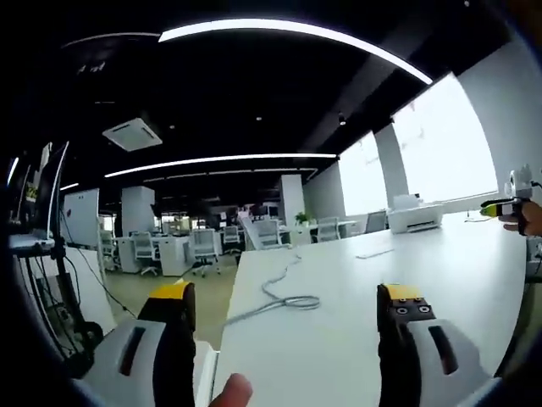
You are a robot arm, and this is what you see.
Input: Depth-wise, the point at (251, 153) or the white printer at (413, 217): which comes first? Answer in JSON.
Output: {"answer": "white printer at (413, 217)"}
